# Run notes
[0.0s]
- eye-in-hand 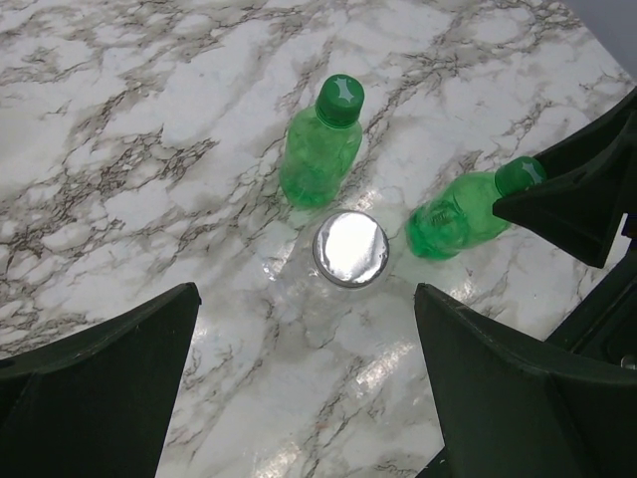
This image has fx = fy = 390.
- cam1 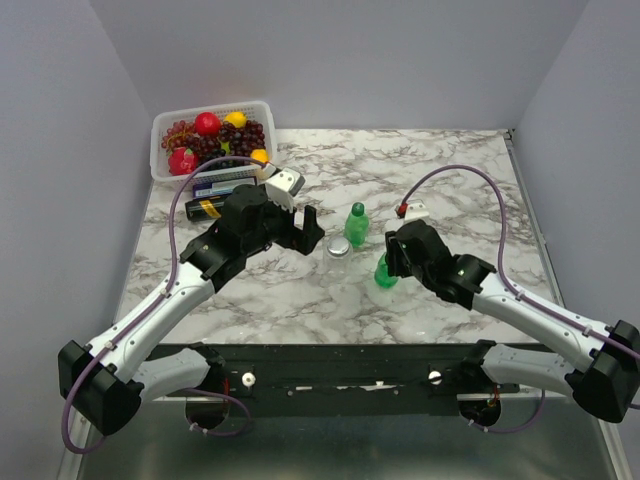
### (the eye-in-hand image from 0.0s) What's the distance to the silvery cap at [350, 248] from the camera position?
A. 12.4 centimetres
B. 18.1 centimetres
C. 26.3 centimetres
C

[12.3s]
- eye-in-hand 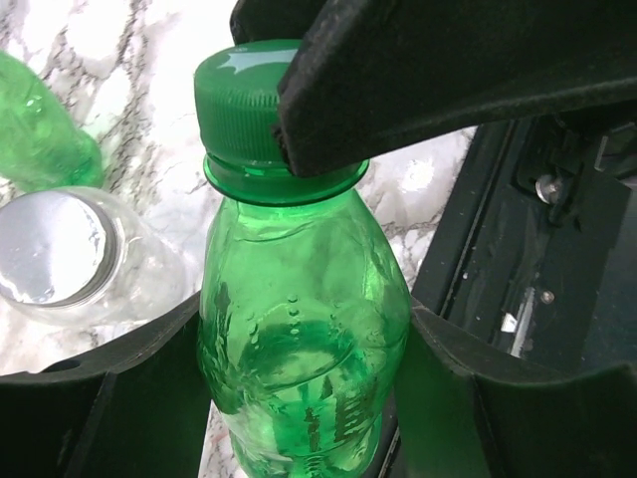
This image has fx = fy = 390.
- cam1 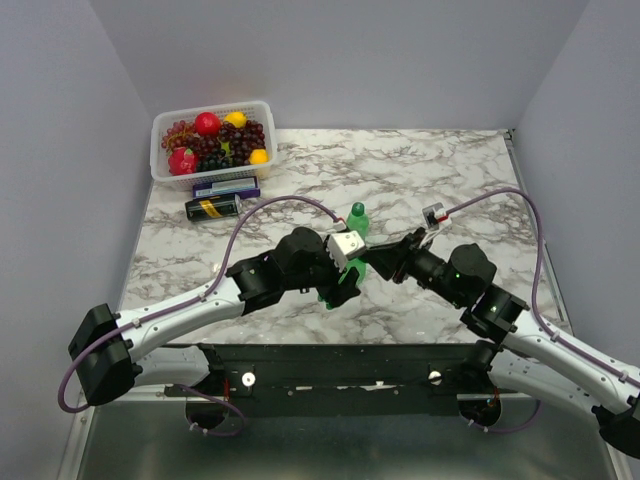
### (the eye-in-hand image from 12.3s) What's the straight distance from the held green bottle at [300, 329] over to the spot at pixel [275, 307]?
0.7 centimetres

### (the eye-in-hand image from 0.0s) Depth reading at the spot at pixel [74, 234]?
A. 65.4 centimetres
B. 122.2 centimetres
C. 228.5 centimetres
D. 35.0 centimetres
D

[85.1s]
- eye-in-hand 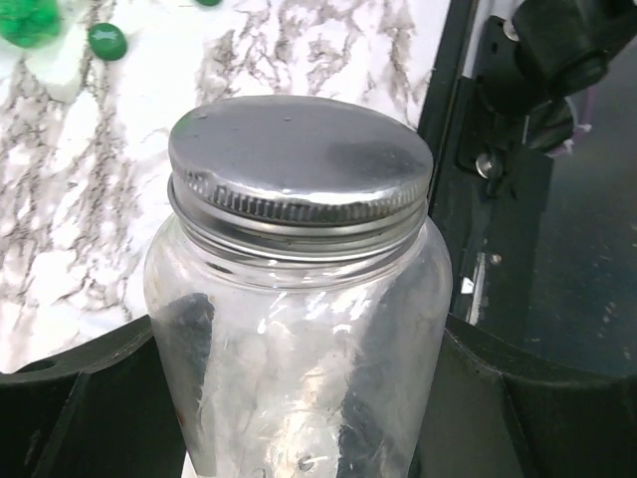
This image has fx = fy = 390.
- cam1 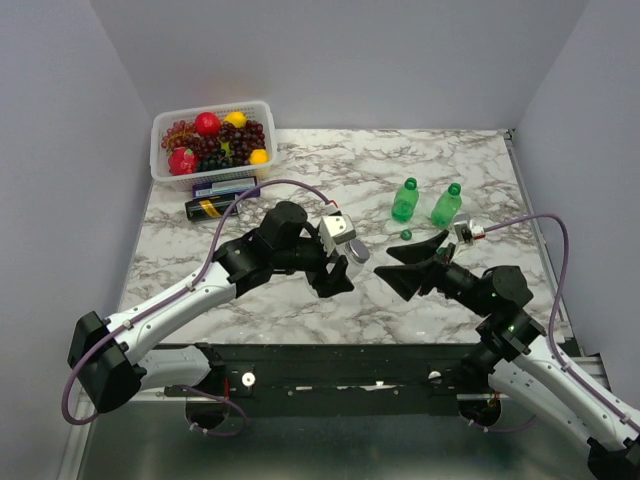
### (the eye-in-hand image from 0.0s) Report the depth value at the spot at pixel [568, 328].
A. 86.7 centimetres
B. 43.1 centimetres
B

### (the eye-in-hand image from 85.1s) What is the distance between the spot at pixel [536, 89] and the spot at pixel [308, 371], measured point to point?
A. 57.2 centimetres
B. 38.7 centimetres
B

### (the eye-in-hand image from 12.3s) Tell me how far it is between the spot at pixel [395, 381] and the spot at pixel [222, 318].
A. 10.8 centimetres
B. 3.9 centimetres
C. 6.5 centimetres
C

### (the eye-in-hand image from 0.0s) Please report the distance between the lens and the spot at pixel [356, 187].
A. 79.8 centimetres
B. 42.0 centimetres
B

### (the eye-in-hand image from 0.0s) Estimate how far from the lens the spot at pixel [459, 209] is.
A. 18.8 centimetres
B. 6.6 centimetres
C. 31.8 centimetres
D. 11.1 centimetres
C

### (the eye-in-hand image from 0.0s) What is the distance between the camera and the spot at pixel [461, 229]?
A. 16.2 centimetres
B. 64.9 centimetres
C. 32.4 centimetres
C

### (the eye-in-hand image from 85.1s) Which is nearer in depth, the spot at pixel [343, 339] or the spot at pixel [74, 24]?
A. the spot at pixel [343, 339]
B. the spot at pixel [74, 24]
A

